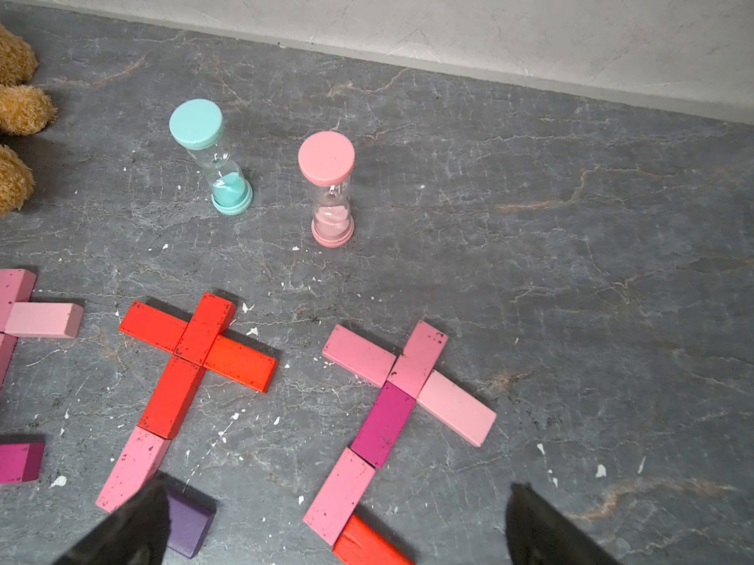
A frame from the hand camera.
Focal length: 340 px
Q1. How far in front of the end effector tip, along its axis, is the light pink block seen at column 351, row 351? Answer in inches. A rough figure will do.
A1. 7 in

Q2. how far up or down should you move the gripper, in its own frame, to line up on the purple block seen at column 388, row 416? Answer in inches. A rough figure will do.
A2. 5 in down

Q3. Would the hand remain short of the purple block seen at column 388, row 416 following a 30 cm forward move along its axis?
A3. No

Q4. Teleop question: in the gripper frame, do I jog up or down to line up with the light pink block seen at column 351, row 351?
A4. Down

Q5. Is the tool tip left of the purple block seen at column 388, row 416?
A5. Yes

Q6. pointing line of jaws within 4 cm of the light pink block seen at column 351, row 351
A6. No

